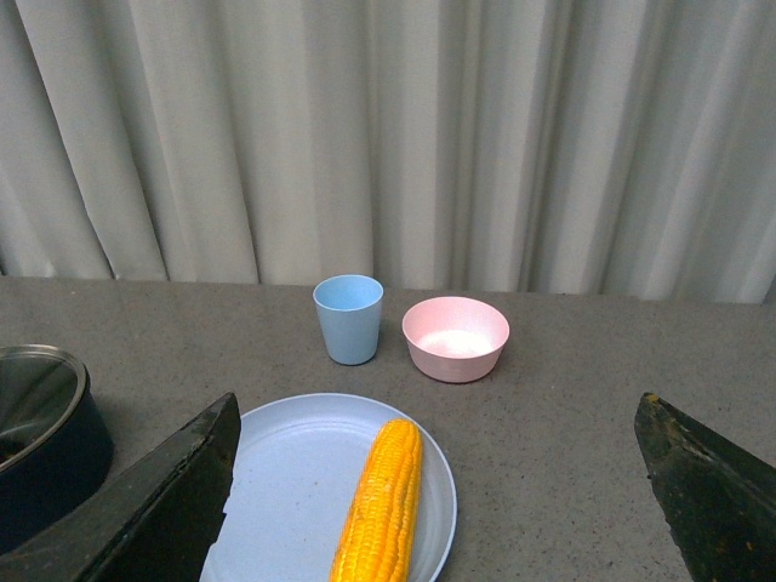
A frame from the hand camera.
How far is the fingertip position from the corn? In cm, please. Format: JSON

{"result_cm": 25.8}

